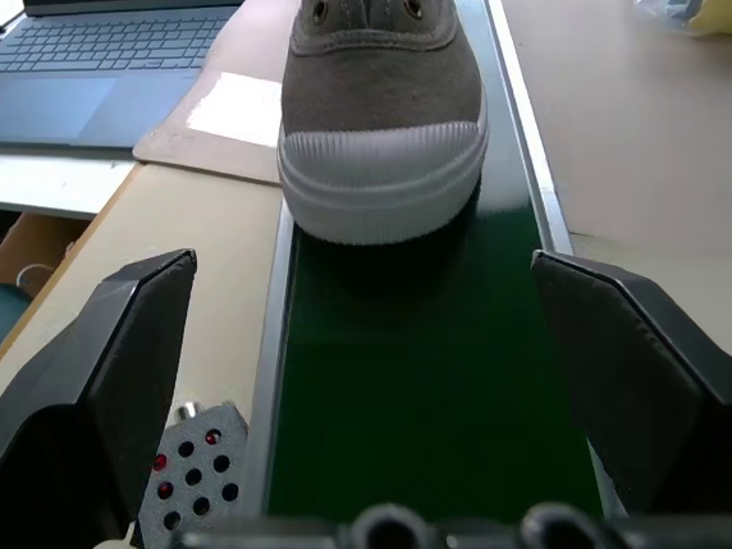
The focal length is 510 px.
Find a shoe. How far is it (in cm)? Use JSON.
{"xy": [381, 145], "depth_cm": 15.2}
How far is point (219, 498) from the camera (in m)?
0.15
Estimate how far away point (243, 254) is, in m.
0.22
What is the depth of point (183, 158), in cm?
27.0
